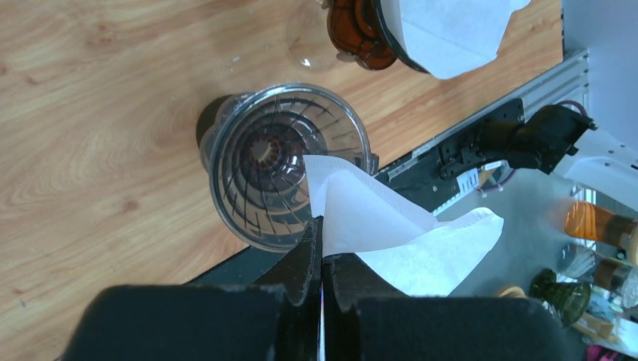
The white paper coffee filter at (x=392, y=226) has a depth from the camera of 5.8 inches.
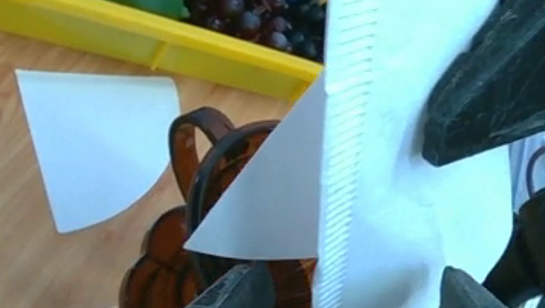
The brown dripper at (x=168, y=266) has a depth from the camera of 10.8 inches.
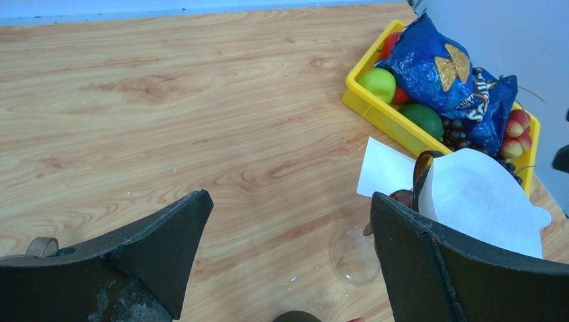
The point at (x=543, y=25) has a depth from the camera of 23.2 inches.
